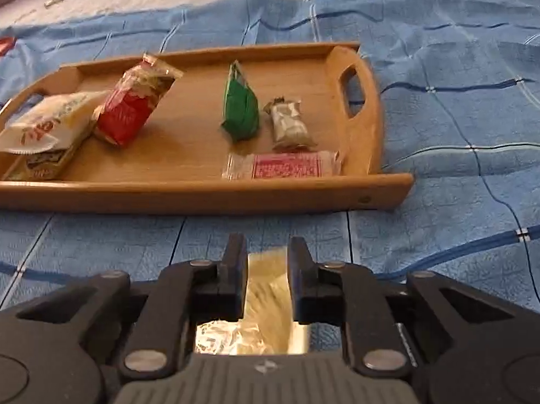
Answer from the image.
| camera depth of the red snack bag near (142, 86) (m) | 0.340 |
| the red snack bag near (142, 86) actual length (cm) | 8.7 |
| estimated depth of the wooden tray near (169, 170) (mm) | 312 |
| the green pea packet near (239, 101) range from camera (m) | 0.327 |
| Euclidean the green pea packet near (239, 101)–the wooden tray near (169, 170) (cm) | 7.8 |
